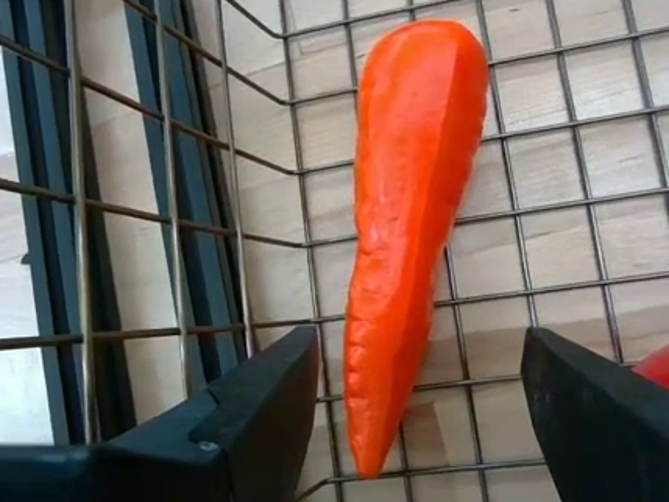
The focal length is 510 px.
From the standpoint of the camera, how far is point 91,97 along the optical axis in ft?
0.740

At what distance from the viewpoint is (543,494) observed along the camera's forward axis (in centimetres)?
6.8

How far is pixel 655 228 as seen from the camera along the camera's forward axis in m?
0.168

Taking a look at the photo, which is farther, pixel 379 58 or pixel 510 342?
pixel 510 342

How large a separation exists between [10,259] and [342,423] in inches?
6.18

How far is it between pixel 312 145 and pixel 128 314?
101mm

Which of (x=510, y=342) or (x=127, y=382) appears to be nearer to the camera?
(x=510, y=342)

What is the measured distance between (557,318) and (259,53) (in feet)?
0.509

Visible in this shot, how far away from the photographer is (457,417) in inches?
6.86

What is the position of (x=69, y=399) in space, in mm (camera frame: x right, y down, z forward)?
(-99, 56, 191)

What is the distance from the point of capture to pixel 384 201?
0.141 m

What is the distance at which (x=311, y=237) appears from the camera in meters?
0.196

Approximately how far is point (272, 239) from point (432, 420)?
0.088m

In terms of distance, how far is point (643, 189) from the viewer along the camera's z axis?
0.171 m

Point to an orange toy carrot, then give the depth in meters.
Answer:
[403, 228], 0.138 meters

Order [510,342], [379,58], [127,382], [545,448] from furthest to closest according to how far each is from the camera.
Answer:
1. [127,382]
2. [510,342]
3. [379,58]
4. [545,448]

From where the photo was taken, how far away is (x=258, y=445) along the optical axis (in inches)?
2.36

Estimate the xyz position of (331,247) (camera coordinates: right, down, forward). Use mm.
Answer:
(-1, -1, 193)
